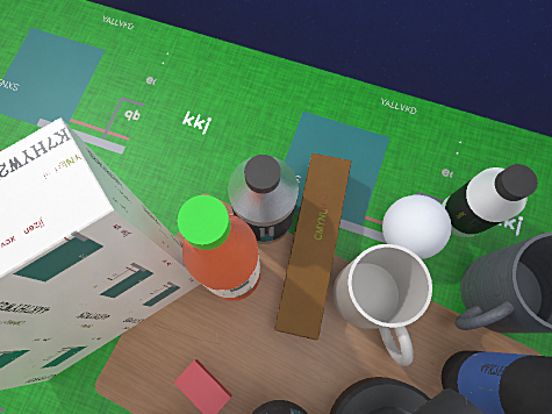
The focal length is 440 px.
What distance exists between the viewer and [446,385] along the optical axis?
0.43 m

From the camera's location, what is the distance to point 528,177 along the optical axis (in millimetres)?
393

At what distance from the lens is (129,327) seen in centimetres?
44.9

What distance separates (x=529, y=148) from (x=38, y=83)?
0.59 meters

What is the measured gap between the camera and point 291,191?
1.282ft

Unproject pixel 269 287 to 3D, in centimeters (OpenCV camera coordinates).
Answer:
(-0.8, 8.8, 47.2)

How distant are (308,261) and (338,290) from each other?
0.04 m

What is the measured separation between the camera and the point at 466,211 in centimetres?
44.1

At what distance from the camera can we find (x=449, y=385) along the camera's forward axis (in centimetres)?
43.0

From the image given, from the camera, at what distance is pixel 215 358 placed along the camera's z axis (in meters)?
0.45

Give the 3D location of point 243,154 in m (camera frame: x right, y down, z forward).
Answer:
(-0.039, -0.062, 0.517)

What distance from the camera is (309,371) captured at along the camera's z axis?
0.45 metres

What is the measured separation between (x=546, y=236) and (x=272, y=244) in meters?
0.26

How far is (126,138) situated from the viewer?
20.48 inches

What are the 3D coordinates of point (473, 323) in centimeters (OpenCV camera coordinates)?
(17.4, 10.4, 39.3)

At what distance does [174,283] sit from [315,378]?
179 mm

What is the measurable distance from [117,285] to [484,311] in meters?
0.34
